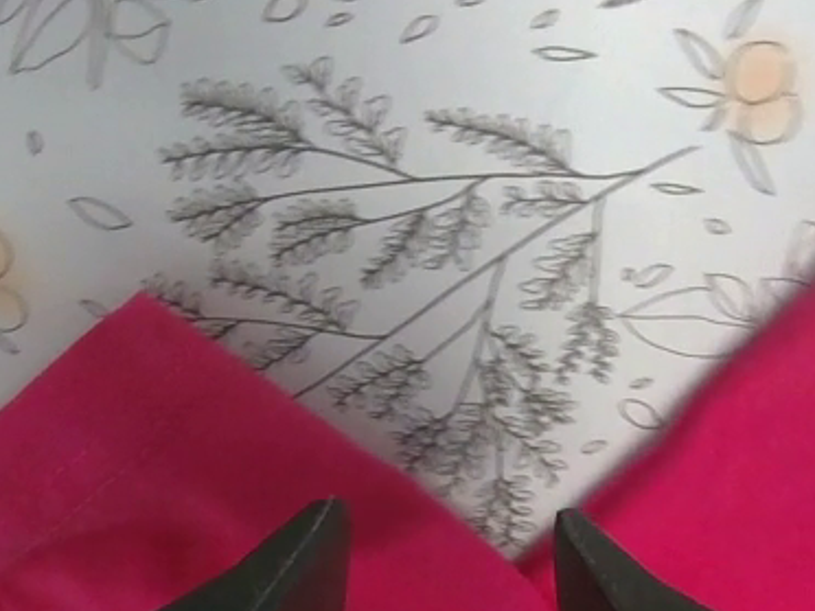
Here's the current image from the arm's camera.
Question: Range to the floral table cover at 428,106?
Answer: about 0.143 m

